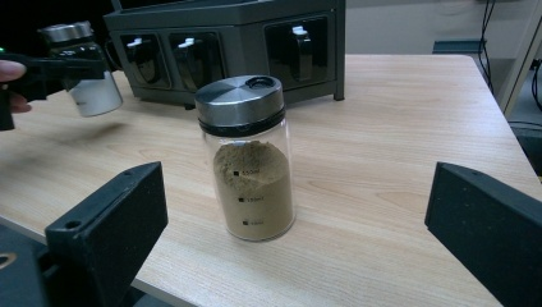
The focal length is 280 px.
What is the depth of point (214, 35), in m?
0.334
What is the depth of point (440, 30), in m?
1.434
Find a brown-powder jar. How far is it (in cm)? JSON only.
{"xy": [249, 159], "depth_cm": 16.6}
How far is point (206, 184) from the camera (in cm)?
26.6
